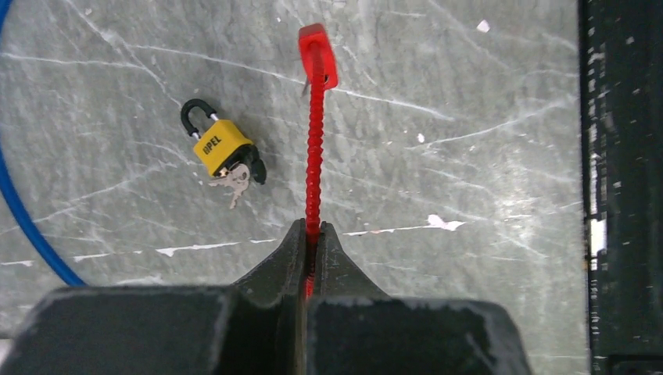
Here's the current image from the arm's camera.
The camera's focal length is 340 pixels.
Q: Find the depth of pixel (x=374, y=170). Measure in centimetres. Round it.
A: approx. 32 cm
Q: What's nearer the camera in this picture, pixel (x=428, y=249) or pixel (x=118, y=276)?
A: pixel (x=428, y=249)
Q: What distance is there between pixel (x=625, y=301) and pixel (x=428, y=249)? Measure in centimetres. Round it.
A: approx. 18 cm
Q: Which one is more distant from the lens: pixel (x=72, y=246) or pixel (x=475, y=254)?
A: pixel (x=72, y=246)
Q: Tell me the distance between pixel (x=118, y=276) and pixel (x=344, y=203). Measure in centimetres. Round it.
A: approx. 28 cm
Q: Tell me if pixel (x=625, y=301) is beyond 60 cm from the camera. (yes/no)
A: no
